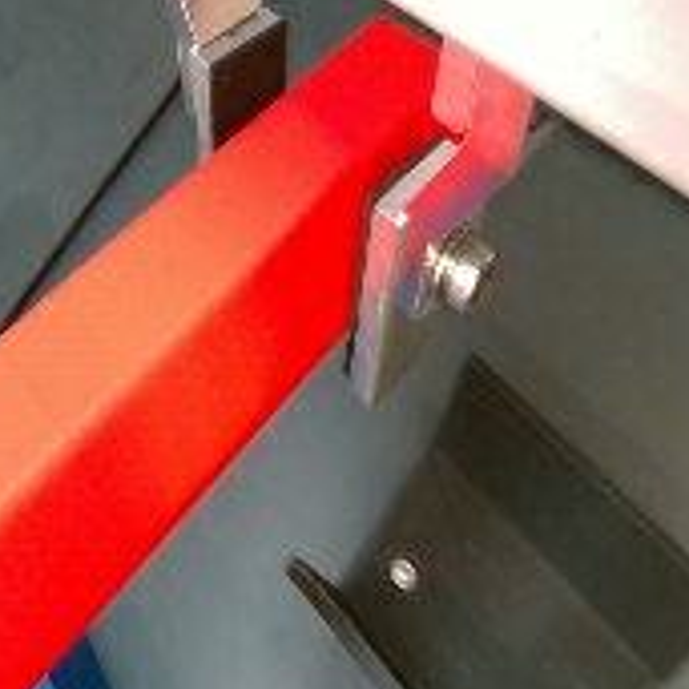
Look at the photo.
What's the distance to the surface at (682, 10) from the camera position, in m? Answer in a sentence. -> The surface at (682, 10) appears at a camera distance of 0.064 m.
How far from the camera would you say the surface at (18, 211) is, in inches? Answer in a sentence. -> From where the picture was taken, the surface at (18, 211) is about 15.1 in away.
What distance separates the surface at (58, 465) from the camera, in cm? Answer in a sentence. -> The depth of the surface at (58, 465) is 9.1 cm.
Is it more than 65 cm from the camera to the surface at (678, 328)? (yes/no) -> no
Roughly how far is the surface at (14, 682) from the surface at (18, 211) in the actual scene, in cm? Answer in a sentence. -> The Euclidean distance from the surface at (14, 682) to the surface at (18, 211) measures 34.4 cm.
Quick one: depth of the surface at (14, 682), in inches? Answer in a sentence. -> The surface at (14, 682) has a depth from the camera of 3.7 in.
